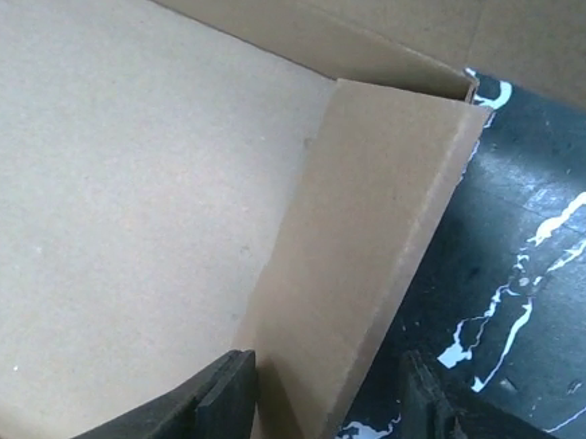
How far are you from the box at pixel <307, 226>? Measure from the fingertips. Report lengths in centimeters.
4.0
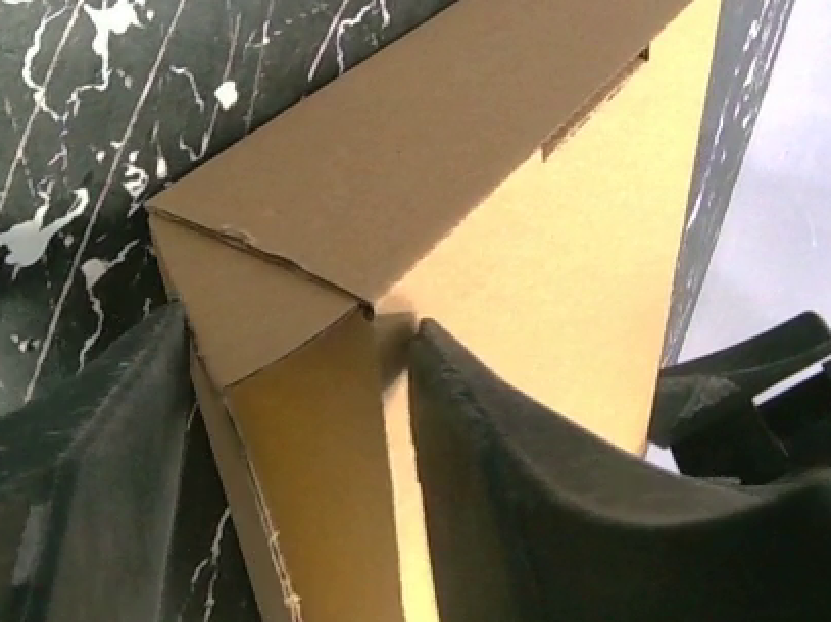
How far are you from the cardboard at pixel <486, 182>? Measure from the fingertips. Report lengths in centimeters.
5.0
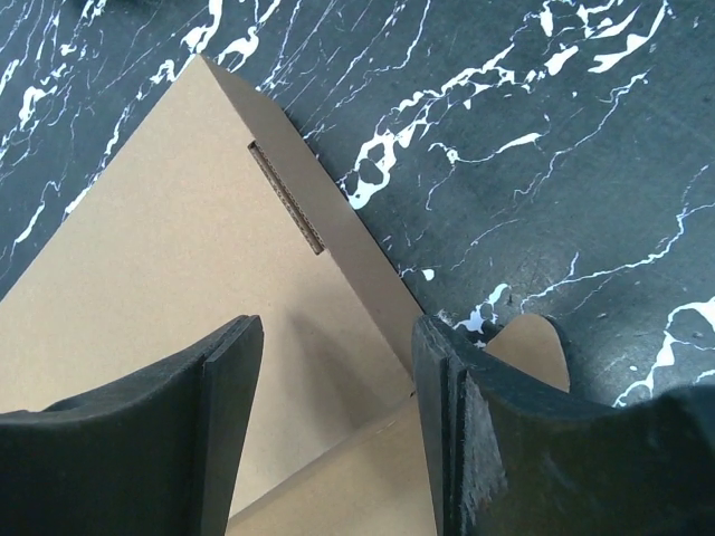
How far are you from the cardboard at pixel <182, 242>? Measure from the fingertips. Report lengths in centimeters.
9.1
